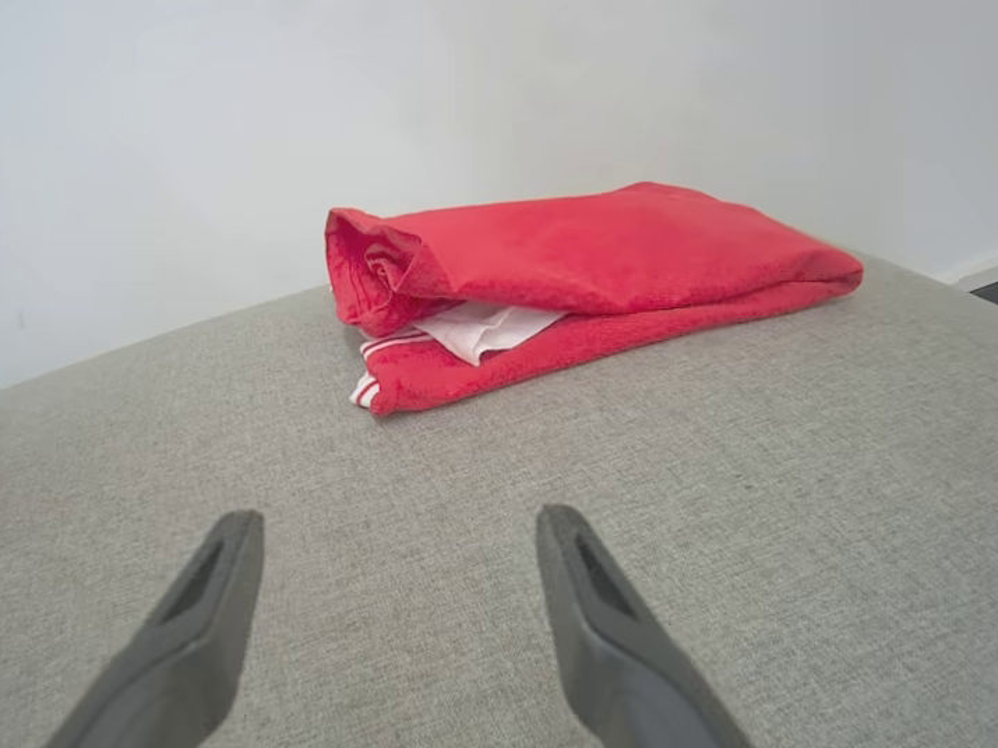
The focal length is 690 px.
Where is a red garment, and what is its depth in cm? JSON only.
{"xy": [662, 260], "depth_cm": 29.0}
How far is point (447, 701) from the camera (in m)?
0.175
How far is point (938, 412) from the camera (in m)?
0.221
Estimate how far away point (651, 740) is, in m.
0.073
